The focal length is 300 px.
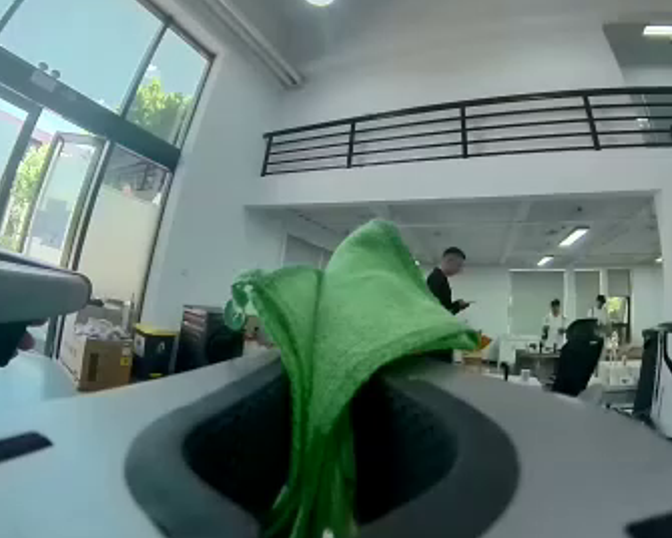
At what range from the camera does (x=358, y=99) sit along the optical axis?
3.878 metres

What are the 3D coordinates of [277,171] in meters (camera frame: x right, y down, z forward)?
(-0.878, -1.438, 4.298)

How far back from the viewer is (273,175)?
13.527 feet

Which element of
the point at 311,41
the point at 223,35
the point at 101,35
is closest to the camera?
the point at 101,35

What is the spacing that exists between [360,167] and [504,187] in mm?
1678

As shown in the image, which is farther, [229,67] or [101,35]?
[229,67]

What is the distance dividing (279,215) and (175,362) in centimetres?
279.1

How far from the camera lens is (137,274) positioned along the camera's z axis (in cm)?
324.6

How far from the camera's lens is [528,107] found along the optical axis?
285.5 cm

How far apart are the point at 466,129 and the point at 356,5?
2.907 m

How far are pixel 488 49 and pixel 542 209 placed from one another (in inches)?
89.83

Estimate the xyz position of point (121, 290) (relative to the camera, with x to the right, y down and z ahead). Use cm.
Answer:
(-244.0, 33.6, 308.1)

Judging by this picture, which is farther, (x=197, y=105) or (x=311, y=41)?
(x=311, y=41)

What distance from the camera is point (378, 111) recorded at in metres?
3.719

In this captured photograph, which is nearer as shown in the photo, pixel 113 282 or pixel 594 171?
pixel 594 171

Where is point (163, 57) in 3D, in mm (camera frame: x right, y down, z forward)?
(-2261, -2629, 2931)

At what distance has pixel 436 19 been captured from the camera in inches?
131.42

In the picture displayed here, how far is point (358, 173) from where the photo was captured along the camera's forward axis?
353.0cm

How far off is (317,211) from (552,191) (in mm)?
3530

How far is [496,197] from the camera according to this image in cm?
285.2

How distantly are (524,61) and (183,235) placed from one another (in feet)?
15.966

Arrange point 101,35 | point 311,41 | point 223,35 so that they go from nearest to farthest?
point 101,35 < point 223,35 < point 311,41

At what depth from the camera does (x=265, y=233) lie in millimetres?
4752
